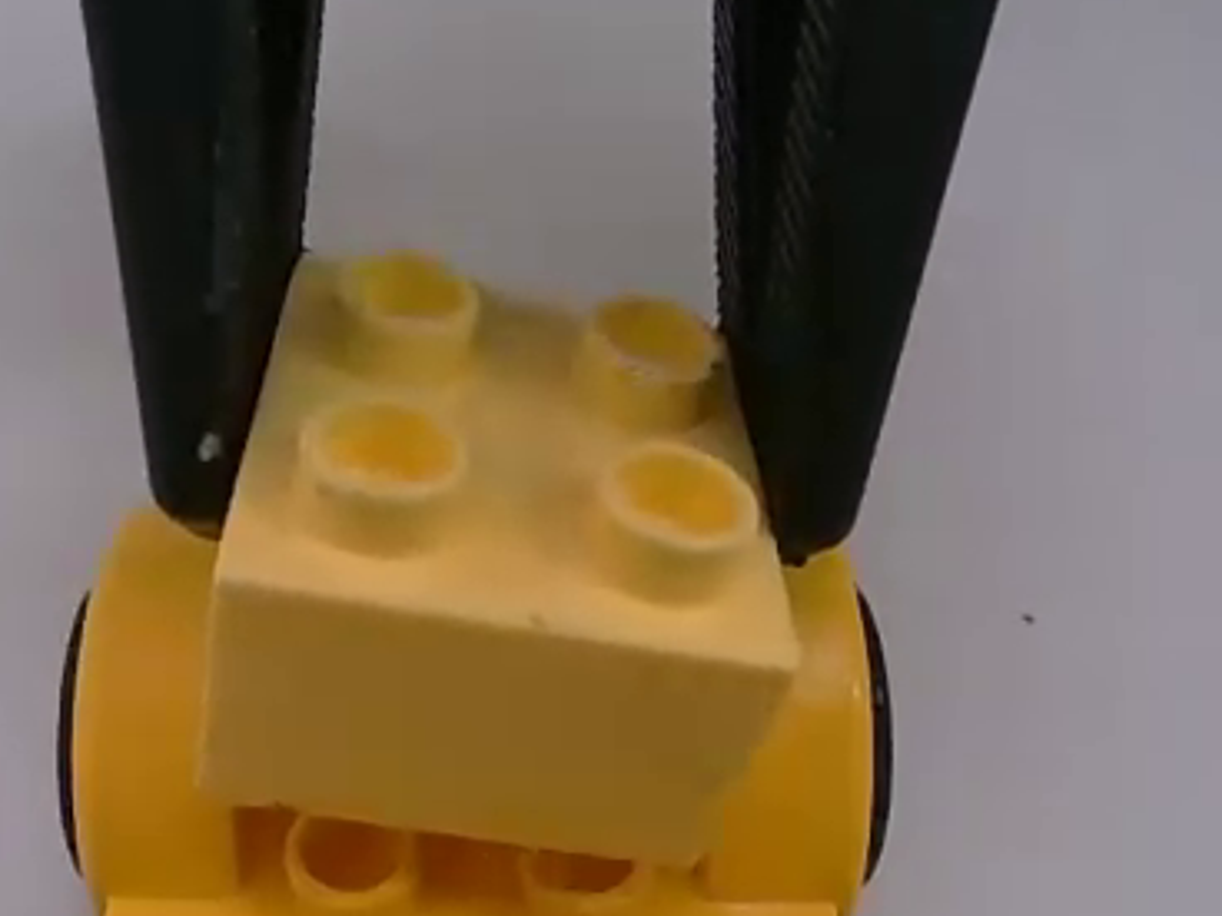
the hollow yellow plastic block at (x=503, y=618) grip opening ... 0.032 m
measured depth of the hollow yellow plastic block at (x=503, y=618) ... 0.070 m
